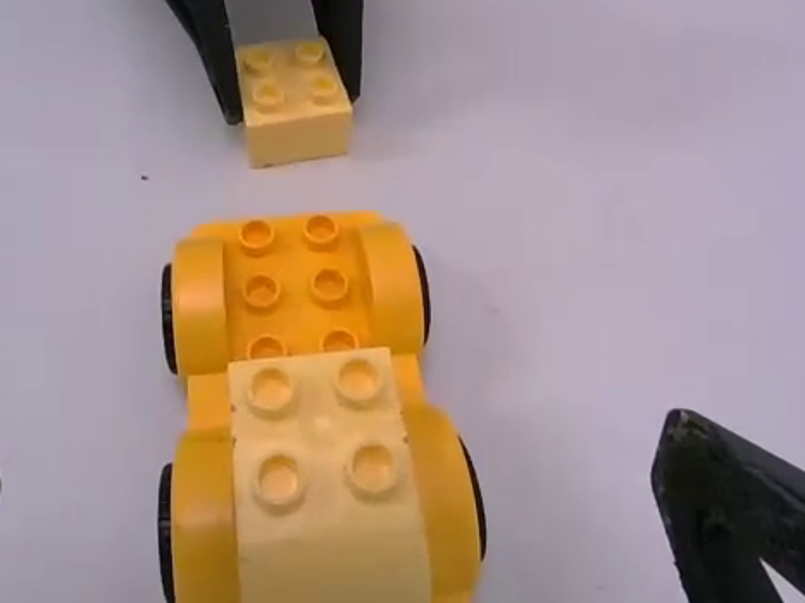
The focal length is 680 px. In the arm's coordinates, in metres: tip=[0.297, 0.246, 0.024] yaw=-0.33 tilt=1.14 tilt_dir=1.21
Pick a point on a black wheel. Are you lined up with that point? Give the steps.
Black wheel: at (166, 472)
Spot straight below the gripper: (320, 502)
Error right in the picture: about -0.029 m
Error up in the picture: about 0.009 m
Picture right, in the arm's axes = (cos(yaw), sin(yaw)) = (cos(-0.33), sin(-0.33)) = (0.946, -0.324)
Picture up, in the arm's axes = (-sin(yaw), cos(yaw)) = (0.324, 0.946)
Move = error right * picture right + error up * picture up = -0.029 * (0.946, -0.324) + 0.009 * (0.324, 0.946) = (-0.025, 0.018) m
Goal = tip + move = (0.297, 0.246) + (-0.025, 0.018) = (0.272, 0.264) m
Distance to move = sqrt((-0.025)^2 + 0.018^2) = 0.031 m
Lined up (within 0.02 m)? 0.031 >= 0.02, so no
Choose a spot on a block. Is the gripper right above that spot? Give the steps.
Block: at (295, 100)
Spot straight below the gripper: (320, 502)
Error right in the picture: about -0.006 m
Error up in the picture: about 0.117 m
Picture right, in the arm's axes = (cos(yaw), sin(yaw)) = (cos(-0.33), sin(-0.33)) = (0.946, -0.324)
Picture up, in the arm's axes = (-sin(yaw), cos(yaw)) = (0.324, 0.946)
Move = error right * picture right + error up * picture up = -0.006 * (0.946, -0.324) + 0.117 * (0.324, 0.946) = (0.032, 0.113) m
Goal = tip + move = (0.297, 0.246) + (0.032, 0.113) = (0.329, 0.359) m
Distance to move = sqrt(0.032^2 + 0.113^2) = 0.117 m
Lined up (within 0.02 m)? 0.117 >= 0.02, so no
